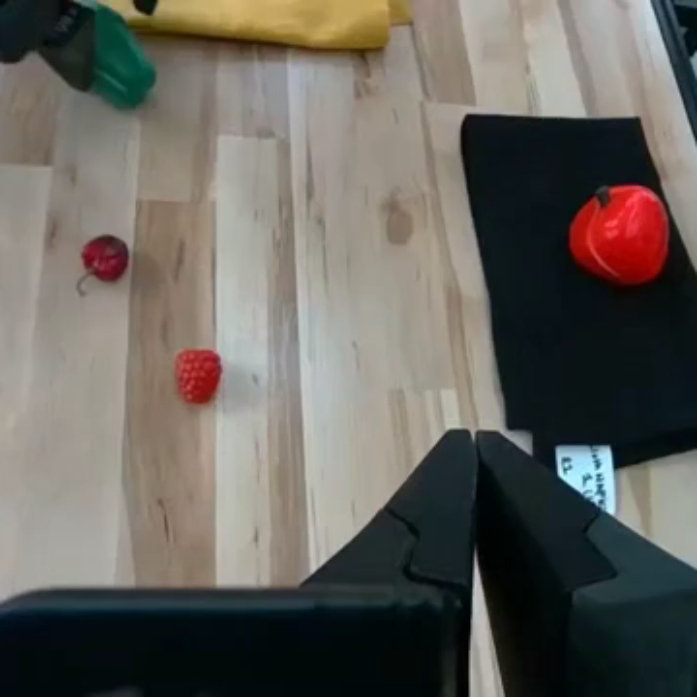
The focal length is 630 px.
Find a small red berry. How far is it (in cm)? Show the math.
Pixel: (196, 366)
Edge pixels: (198, 351), (198, 403)
Apparent span = 403 - 351 = 52 px
True span: about 2.6 cm
Depth = focal length * true span / apparent span = 630 * 2.6 / 52 = 31.5 cm
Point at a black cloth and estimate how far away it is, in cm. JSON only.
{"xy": [622, 368], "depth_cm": 37.9}
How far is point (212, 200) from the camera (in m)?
0.37
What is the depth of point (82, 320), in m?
0.32
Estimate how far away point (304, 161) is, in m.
0.39
